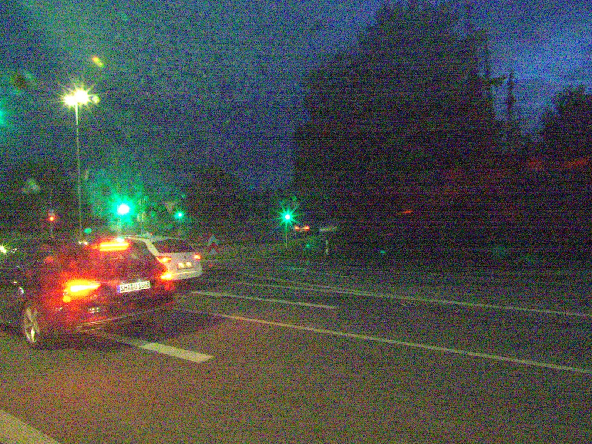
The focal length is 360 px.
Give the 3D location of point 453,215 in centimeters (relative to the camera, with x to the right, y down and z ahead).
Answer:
(758, -27, 1744)

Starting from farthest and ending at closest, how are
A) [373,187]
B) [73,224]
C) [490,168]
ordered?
[73,224] → [373,187] → [490,168]

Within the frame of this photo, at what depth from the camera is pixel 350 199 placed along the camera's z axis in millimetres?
24652

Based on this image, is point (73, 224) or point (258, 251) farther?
point (73, 224)

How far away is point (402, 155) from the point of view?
18060mm

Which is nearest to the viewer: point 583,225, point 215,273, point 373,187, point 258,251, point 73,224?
point 215,273

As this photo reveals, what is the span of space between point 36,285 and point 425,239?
1678 cm

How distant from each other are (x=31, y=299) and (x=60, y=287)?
2.49ft

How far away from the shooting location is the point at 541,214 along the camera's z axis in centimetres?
1486

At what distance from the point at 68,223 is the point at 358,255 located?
47.3 m

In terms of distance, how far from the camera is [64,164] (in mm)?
53418

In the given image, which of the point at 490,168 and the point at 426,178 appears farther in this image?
the point at 490,168

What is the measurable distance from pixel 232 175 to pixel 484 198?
6200 cm

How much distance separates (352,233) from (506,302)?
17339 mm

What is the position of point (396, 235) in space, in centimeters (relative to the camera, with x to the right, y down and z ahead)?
(551, 69, 1991)

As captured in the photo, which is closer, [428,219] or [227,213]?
[428,219]

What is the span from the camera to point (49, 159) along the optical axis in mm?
52181

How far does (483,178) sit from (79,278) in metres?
16.6

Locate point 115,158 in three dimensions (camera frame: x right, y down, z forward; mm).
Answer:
(-8629, -2905, 17461)

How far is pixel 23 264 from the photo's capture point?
18.0 feet

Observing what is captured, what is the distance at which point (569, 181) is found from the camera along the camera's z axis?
15.0m

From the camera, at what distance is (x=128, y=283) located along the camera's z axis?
4.91 m

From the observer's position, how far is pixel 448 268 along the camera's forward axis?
52.0 ft
